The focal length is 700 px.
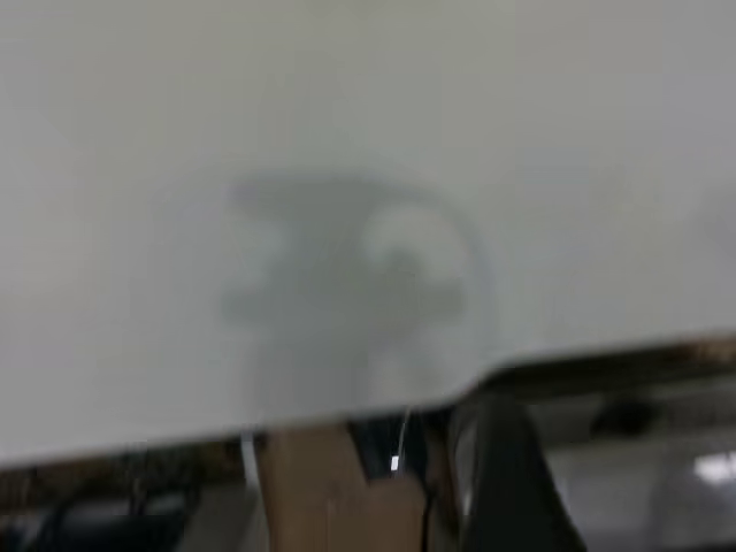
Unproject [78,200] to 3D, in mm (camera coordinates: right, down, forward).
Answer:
(-205, -58, 490)

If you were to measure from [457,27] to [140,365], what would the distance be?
325 millimetres

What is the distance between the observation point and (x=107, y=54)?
1.579 feet

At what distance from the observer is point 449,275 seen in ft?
1.66

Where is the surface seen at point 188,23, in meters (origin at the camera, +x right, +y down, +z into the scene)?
(-0.127, -0.177, 0.481)

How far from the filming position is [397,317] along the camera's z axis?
50.7 cm

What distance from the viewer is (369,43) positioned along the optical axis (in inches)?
19.18

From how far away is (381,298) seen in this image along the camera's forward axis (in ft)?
1.66

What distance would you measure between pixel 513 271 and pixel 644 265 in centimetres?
9.4

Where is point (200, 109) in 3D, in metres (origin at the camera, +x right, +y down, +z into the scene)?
(-0.120, -0.120, 0.487)

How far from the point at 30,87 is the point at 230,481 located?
1.08m

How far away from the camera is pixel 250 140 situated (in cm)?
49.0

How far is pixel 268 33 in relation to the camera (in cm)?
48.4

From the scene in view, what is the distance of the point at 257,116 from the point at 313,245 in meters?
0.10

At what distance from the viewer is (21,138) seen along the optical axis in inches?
19.08

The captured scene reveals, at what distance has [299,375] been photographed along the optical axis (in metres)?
0.51

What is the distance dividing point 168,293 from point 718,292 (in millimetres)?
394

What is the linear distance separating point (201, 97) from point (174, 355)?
18.3 centimetres
